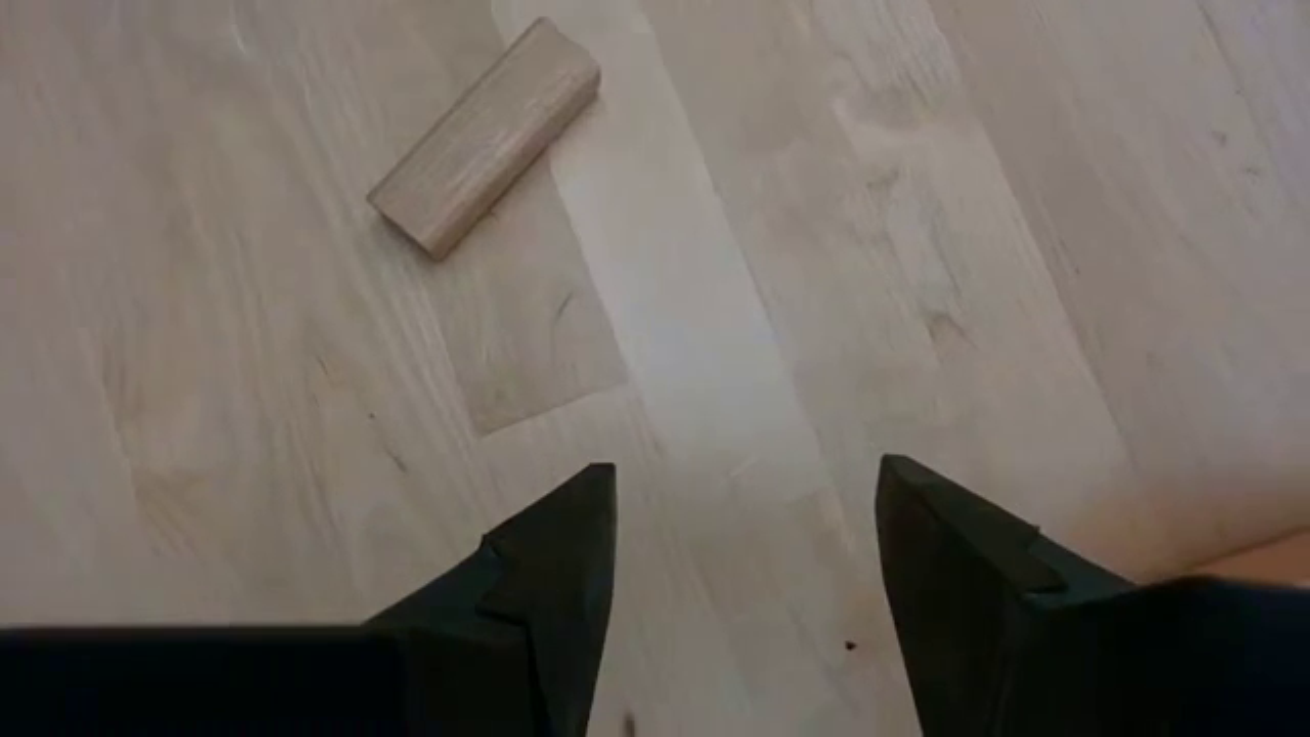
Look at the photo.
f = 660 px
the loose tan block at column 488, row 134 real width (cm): 2.7
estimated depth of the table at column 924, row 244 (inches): 8.3
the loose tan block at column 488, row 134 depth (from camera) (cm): 19.1
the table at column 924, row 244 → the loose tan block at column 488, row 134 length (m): 0.139
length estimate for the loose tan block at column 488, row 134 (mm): 76
